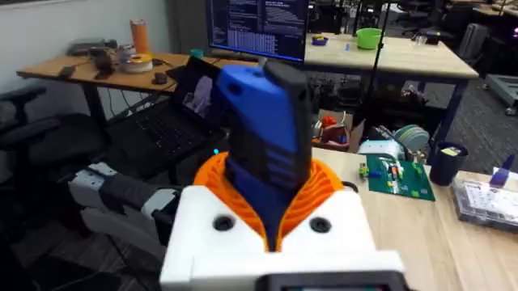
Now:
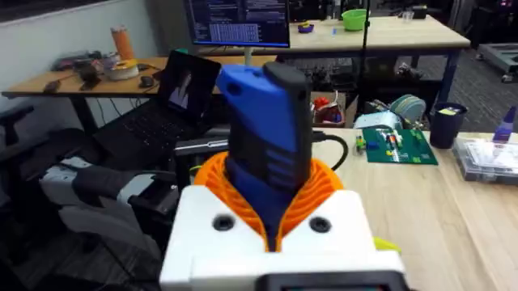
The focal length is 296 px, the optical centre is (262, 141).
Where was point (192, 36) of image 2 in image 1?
[209, 39]
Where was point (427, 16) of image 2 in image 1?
[439, 43]
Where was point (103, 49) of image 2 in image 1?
[119, 40]
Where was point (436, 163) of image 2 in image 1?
[433, 200]
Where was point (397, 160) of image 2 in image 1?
[397, 192]
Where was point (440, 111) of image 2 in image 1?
[443, 150]
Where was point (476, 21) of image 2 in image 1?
[486, 51]
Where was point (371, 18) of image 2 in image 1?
[384, 39]
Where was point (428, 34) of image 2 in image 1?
[438, 61]
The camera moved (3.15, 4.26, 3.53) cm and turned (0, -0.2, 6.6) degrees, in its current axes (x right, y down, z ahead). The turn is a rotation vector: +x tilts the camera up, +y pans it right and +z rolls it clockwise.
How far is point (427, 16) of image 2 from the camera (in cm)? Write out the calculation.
Same point in image 1: (439, 43)
Lens distortion: small
Corrected for the turn = (439, 43) rotated by (0, 0.2, -6.6) degrees = (428, 23)
Disparity in y = 23 - 16 = 7 px, too small to triangulate
Estimated depth ≈ 257.3 cm
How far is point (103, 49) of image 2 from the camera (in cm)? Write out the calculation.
Same point in image 1: (119, 40)
Lens distortion: small
Corrected for the turn = (119, 40) rotated by (0, 0.2, -6.6) degrees = (110, 57)
Disparity in y = 57 - 49 = 8 px, too small to triangulate
Estimated depth ≈ 256.8 cm
